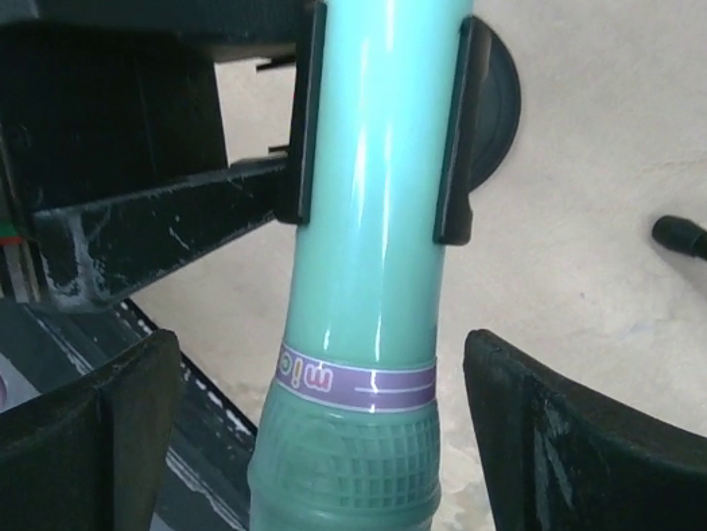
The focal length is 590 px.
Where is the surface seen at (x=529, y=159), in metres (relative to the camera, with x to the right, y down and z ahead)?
(0.100, -0.060, 0.338)

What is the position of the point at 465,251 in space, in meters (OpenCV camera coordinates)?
(0.067, -0.008, 0.357)

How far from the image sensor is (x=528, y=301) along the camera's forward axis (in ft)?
1.169

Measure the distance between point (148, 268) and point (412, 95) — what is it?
65 mm

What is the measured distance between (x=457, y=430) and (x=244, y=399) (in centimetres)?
14.8

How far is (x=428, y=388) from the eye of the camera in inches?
4.86

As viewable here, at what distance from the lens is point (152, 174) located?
137 mm

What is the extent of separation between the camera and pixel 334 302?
0.393 feet

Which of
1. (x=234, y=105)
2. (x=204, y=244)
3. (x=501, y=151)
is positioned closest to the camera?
(x=204, y=244)

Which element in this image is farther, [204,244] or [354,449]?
[204,244]

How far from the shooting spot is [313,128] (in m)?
0.121

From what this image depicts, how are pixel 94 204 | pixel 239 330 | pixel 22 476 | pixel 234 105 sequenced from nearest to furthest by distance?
pixel 22 476 → pixel 94 204 → pixel 234 105 → pixel 239 330

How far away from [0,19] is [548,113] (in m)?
0.289

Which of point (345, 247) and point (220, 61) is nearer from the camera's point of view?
point (345, 247)

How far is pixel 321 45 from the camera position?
4.74 inches

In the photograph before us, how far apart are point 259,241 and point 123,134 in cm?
25.2

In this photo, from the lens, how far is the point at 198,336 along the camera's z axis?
40.6cm

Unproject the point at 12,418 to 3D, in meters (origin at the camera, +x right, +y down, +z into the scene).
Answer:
(-0.053, 0.024, 0.087)

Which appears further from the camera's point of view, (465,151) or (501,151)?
(501,151)

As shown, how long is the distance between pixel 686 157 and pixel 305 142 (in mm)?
278

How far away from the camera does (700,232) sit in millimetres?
307

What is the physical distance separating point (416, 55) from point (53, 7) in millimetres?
67

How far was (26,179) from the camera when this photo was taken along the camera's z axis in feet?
0.363
